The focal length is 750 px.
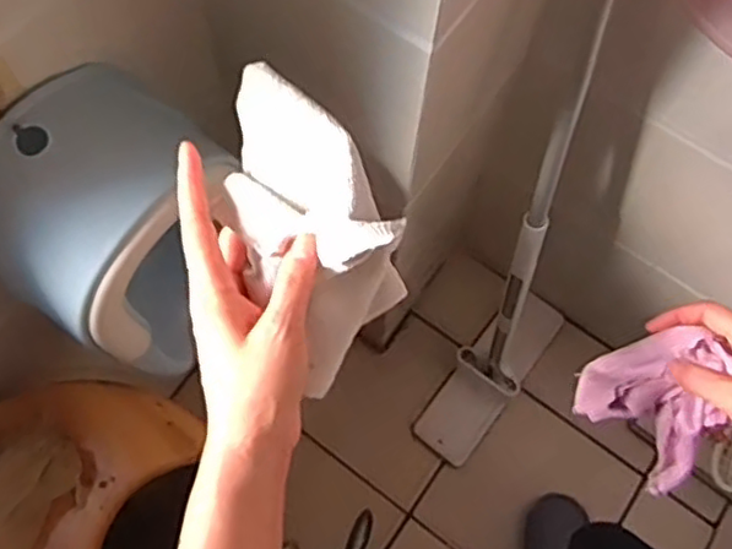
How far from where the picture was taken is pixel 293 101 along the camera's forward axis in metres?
0.406

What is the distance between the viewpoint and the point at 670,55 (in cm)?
78.5

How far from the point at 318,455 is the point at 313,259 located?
3.685 ft

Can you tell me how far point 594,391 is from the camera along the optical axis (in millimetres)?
575

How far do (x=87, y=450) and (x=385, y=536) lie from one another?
0.752 m

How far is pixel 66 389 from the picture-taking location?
842 mm

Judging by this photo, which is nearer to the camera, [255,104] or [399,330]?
[255,104]

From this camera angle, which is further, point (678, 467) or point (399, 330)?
point (399, 330)

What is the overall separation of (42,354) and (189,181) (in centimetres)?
56.7

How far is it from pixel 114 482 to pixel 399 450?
28.65 inches

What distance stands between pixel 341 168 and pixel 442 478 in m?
1.165

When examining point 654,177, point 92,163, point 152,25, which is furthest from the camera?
point 654,177

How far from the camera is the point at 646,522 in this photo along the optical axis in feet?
4.892

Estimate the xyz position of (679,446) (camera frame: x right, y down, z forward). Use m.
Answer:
(0.226, 0.122, 0.563)

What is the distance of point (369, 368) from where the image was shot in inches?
58.94

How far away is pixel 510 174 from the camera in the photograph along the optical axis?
1.233 m

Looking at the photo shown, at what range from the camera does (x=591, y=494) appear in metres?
1.451

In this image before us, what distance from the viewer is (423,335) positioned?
5.032 feet

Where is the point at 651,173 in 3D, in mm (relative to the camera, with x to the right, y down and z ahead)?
(380, -137, 1000)

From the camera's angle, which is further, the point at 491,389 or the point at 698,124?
the point at 491,389

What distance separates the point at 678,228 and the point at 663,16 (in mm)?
418

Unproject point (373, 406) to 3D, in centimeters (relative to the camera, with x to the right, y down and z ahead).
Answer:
(1.3, 25.0, 148.7)

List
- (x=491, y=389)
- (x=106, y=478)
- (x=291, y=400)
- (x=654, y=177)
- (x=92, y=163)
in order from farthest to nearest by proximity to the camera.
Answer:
1. (x=491, y=389)
2. (x=654, y=177)
3. (x=106, y=478)
4. (x=92, y=163)
5. (x=291, y=400)
